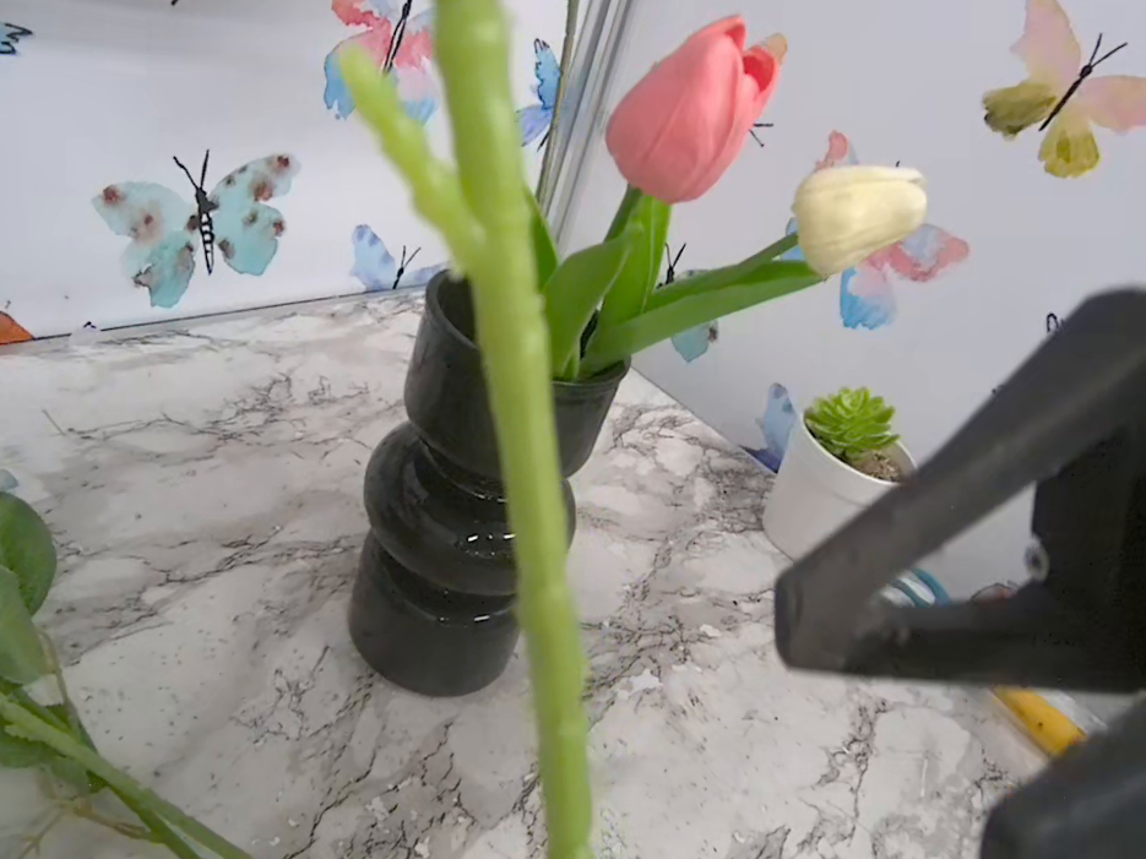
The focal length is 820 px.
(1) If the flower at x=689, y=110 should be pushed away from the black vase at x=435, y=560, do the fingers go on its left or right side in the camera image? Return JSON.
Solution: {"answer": "left"}
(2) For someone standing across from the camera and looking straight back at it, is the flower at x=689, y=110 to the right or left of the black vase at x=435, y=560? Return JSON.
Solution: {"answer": "left"}
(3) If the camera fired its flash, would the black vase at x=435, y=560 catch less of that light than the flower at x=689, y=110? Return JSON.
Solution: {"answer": "yes"}
